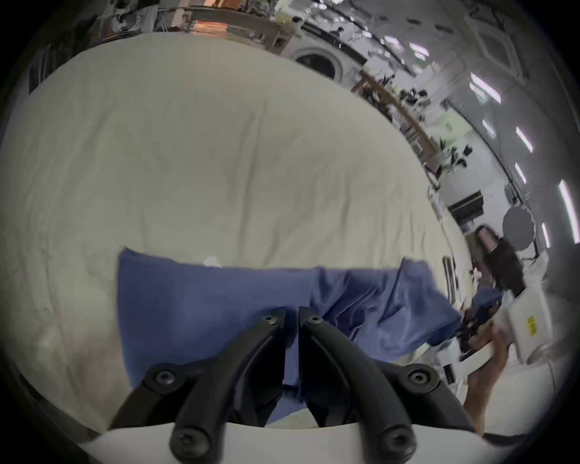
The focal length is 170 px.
> For this photo, is point (214, 129) or point (235, 99) closer to the camera?
point (214, 129)
> Please compare point (334, 247) and point (180, 225) and say which is nearer to the camera.
point (180, 225)
> distance camera point (364, 217)
0.254 metres
